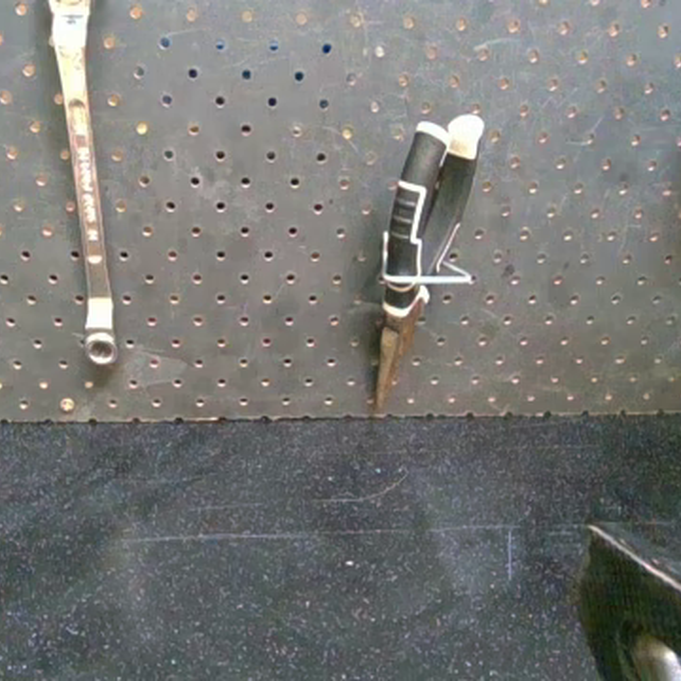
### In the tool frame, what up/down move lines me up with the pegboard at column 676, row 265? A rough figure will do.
2 in down.

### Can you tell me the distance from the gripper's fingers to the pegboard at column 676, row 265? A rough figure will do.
About 14 in.

